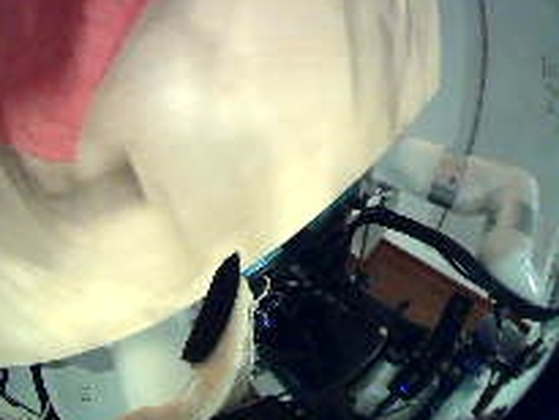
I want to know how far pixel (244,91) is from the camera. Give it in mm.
101

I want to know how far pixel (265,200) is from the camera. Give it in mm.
161

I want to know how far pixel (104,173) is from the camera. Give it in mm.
75

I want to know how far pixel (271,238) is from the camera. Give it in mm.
194

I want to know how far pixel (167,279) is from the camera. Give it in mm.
139

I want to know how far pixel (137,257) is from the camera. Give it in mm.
113

